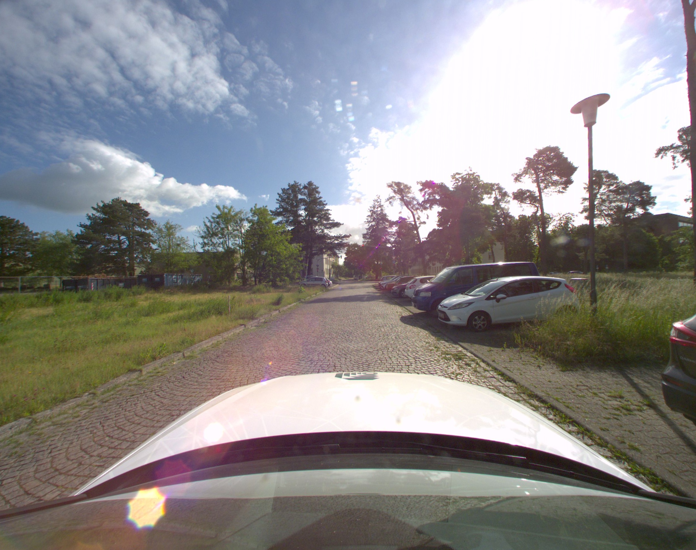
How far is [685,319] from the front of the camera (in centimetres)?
224

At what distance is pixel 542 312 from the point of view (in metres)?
7.22

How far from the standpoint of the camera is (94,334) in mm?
6884

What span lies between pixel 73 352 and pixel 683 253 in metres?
114

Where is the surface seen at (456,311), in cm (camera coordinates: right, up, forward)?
(296, -106, 741)

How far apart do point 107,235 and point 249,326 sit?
6266cm

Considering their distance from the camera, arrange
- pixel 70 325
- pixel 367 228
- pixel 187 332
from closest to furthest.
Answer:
1. pixel 187 332
2. pixel 70 325
3. pixel 367 228

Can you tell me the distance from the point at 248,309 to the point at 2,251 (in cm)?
9111

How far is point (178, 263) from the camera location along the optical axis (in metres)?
57.6

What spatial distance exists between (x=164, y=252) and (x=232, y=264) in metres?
34.2

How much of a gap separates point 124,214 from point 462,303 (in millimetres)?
70173

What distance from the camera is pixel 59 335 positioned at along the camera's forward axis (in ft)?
22.5

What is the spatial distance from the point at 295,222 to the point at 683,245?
329ft

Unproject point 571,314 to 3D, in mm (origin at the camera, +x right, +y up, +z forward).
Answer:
(4953, -908, 5899)

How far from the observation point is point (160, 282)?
80.7 feet

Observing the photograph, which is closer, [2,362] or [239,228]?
[2,362]

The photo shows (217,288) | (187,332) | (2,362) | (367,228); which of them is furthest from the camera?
(367,228)

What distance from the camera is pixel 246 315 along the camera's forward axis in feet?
31.7

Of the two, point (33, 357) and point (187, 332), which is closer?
point (33, 357)

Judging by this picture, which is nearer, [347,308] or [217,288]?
[347,308]

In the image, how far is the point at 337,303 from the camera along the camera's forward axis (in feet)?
47.1

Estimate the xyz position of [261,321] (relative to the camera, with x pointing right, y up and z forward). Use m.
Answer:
(-3.49, -1.81, 9.90)

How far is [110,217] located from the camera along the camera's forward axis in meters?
52.5
